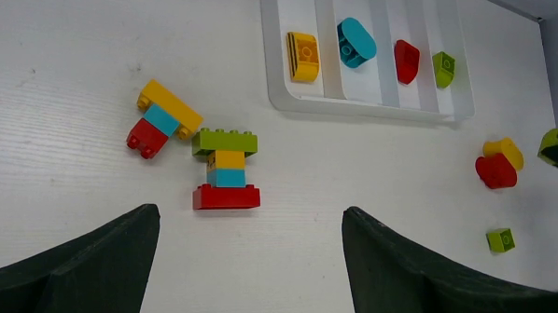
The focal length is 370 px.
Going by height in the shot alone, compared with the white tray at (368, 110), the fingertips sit lower.
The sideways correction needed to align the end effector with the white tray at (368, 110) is 142 millimeters to the right.
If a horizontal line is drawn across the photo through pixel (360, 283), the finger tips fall above it.
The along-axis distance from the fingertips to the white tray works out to 279 millimeters.
